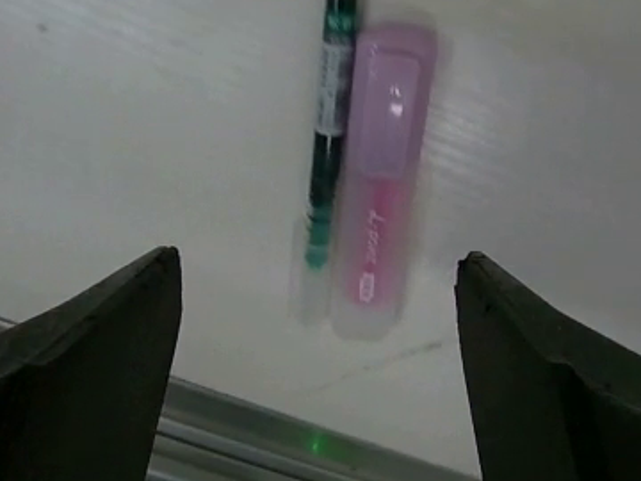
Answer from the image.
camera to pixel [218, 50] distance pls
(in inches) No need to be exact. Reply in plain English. From where the picture was taken, pixel [218, 50] is about 9 inches away.
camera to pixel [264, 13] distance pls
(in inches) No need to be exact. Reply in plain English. From where the picture was taken, pixel [264, 13] is about 8 inches away.
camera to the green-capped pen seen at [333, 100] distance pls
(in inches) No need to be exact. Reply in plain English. From where the picture was taken, the green-capped pen seen at [333, 100] is about 8 inches away.
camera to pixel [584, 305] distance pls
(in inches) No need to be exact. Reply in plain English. From where the picture was taken, pixel [584, 305] is about 10 inches away.
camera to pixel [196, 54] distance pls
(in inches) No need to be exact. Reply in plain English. From where the picture was taken, pixel [196, 54] is about 9 inches away.
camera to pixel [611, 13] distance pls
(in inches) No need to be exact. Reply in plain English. From where the picture was taken, pixel [611, 13] is about 8 inches away.
